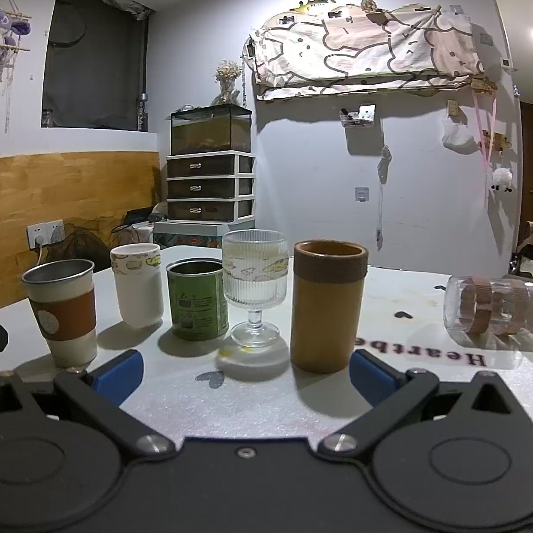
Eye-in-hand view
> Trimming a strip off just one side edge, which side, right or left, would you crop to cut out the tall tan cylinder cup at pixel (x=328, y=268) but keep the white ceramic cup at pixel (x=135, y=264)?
right
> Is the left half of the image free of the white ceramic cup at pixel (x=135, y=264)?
no
